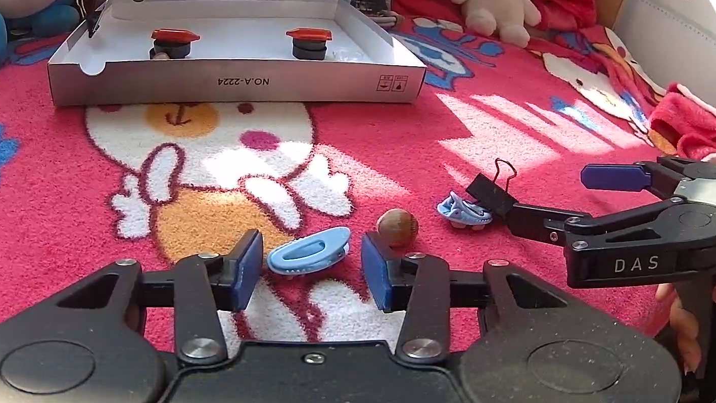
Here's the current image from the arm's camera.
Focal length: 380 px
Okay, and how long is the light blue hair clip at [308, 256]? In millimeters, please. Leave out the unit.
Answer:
37
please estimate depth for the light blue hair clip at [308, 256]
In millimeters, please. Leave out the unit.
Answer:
161
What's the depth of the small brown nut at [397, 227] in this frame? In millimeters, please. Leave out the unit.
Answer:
183
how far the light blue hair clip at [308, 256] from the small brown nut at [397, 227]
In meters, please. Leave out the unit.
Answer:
0.049
